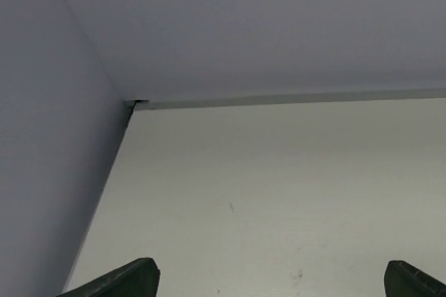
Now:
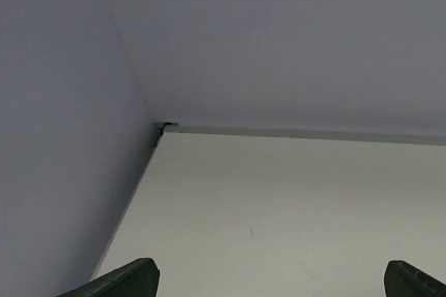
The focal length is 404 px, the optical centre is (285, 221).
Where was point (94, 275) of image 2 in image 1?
[74, 268]
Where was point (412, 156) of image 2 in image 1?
[396, 112]
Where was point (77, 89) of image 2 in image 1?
[30, 72]
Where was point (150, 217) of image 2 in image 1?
[127, 201]
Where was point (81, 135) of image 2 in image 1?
[42, 122]
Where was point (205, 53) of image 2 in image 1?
[165, 20]
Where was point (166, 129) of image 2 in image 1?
[136, 107]
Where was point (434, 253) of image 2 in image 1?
[423, 213]
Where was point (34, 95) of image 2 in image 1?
out of view
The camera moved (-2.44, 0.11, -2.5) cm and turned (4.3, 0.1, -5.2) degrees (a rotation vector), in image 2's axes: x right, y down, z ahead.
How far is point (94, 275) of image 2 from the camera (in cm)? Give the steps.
Match in image 1: (74, 268)
Lens distortion: small
Without the rotation = (74, 268) rotated by (-4.3, -0.1, 5.2) degrees = (66, 279)
Parallax in x = 66 − 94 = -28 px
Pixels from centre = 66 − 285 = -219 px
Depth = (focal length × move right − pixels from centre × move ahead) ÷ parallax = (404 × (-2.44) − (-219) × (-2.5)) ÷ (-28) = (-985.76 − 547.5) ÷ (-28) = -1533.26 ÷ (-28) = 54.8 cm
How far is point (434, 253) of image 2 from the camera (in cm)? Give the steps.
Match in image 1: (423, 213)
Lens distortion: small
Without the rotation = (423, 213) rotated by (-4.3, -0.1, 5.2) degrees = (421, 256)
Parallax in x = 421 − 434 = -13 px
Pixels from centre = 421 − 285 = 136 px
Depth = (focal length × move right − pixels from centre × move ahead) ÷ parallax = (404 × (-2.44) − 136 × (-2.5)) ÷ (-13) = (-985.76 − (-340)) ÷ (-13) = -645.76 ÷ (-13) = 49.7 cm
